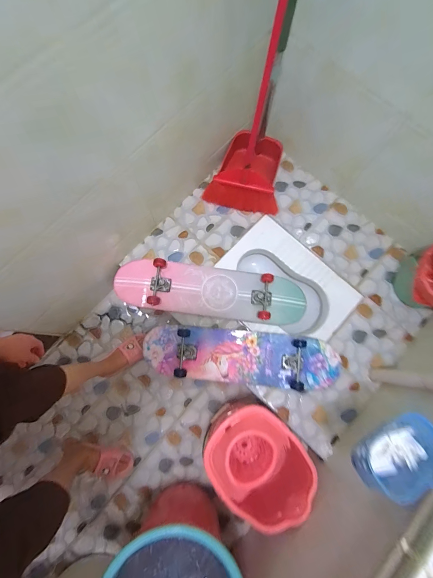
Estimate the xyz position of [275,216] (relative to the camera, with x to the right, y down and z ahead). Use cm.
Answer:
(25.2, -31.1, 114.9)

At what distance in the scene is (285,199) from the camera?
3.922 feet

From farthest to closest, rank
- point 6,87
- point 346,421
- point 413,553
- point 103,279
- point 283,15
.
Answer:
point 103,279
point 346,421
point 283,15
point 413,553
point 6,87

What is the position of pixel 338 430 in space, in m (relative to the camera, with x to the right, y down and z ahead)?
(0.449, 0.518, 0.983)

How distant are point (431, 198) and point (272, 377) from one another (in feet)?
2.77

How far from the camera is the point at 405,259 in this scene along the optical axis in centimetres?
111.2

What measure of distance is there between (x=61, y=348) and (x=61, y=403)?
22.3 centimetres

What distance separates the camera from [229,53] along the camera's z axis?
2.960ft

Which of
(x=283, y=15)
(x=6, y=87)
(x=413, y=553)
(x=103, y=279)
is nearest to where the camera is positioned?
(x=6, y=87)

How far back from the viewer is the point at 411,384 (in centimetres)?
85.5

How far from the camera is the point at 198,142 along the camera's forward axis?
37.22 inches

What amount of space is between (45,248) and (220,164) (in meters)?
0.79

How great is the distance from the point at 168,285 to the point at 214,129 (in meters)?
0.59

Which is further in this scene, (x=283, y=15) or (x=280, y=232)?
(x=280, y=232)

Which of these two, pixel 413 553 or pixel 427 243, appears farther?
pixel 427 243

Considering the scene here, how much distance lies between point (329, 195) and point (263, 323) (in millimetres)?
628

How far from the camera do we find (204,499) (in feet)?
3.41

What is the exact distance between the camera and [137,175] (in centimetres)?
82.0

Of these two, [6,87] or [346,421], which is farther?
[346,421]

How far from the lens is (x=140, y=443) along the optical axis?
1.10 m

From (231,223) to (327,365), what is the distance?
2.243 feet

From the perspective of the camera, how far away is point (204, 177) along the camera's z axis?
1171 mm

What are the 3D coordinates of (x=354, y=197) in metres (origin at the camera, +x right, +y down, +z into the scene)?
(0.574, -0.379, 1.123)
